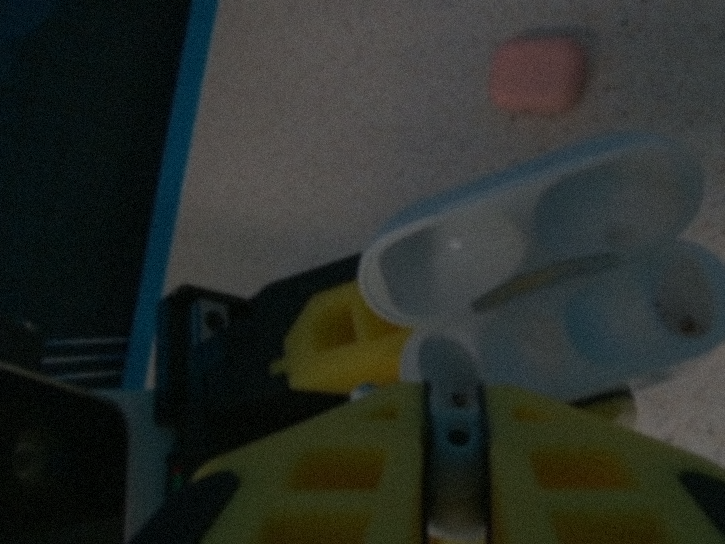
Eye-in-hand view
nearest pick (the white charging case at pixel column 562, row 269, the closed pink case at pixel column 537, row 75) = The white charging case.
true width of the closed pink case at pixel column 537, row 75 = 5.8 cm.
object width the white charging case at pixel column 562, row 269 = 5.2 cm.
